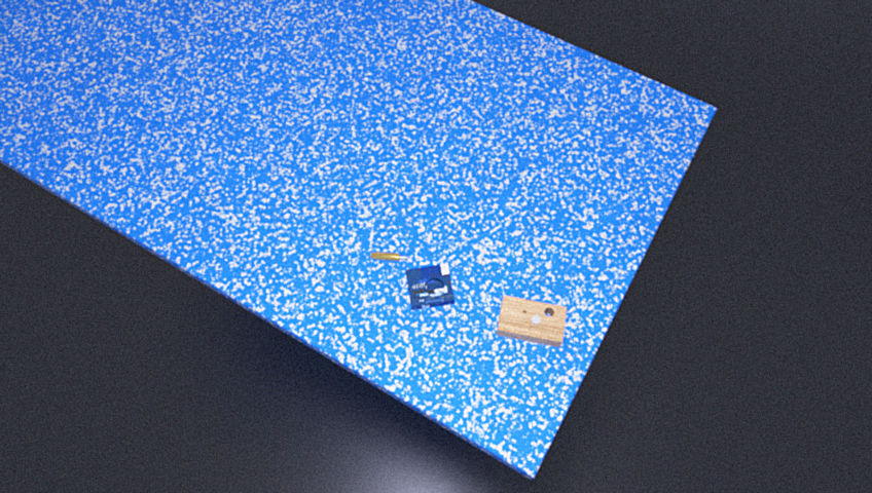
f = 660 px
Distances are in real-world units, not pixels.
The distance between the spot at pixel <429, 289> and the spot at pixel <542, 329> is 17 cm.
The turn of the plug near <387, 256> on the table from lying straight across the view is 4°.
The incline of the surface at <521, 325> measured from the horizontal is 0°.
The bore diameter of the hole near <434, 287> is 3 cm.
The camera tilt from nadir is 25°.
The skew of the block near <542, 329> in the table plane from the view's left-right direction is 11°.
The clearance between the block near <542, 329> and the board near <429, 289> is 6 cm.
